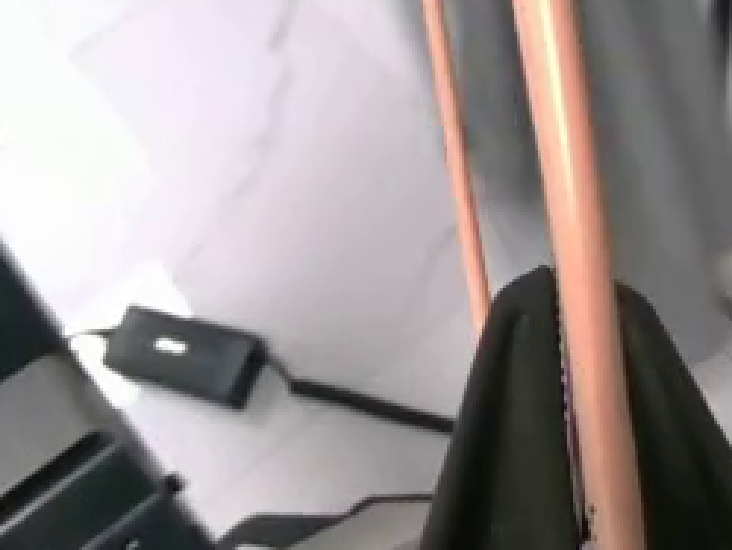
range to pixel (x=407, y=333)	1.27 m
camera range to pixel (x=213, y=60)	1.56 m
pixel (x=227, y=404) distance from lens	1.27 m
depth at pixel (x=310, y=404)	1.26 m
